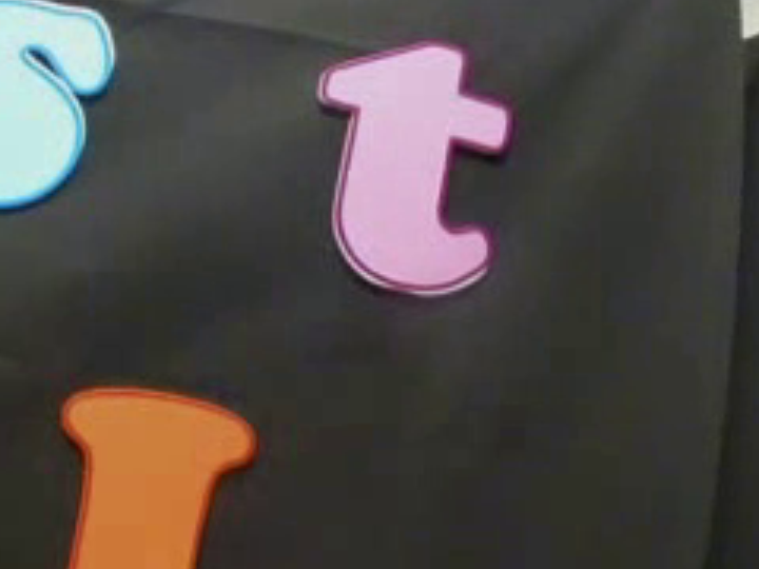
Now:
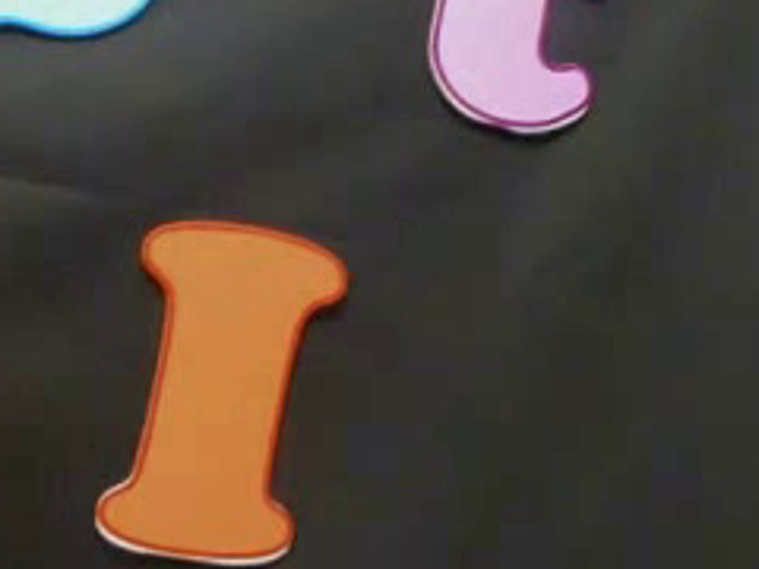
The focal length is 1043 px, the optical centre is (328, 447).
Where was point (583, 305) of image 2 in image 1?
[483, 454]
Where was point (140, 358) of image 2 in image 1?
[62, 515]
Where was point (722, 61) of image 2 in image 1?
[620, 211]
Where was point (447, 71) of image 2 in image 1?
[350, 238]
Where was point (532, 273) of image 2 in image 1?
[432, 425]
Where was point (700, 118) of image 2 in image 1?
[598, 269]
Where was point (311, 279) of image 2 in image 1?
[220, 441]
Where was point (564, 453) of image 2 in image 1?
out of view
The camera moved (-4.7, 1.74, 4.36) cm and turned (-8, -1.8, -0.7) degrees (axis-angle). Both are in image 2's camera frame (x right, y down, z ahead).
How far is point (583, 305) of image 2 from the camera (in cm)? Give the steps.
Match in image 1: (483, 454)
Lens distortion: too large to triangulate
Depth ~ 80.7 cm
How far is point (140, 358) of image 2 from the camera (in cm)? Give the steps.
Match in image 1: (62, 515)
Lens distortion: too large to triangulate
Depth ~ 75.5 cm
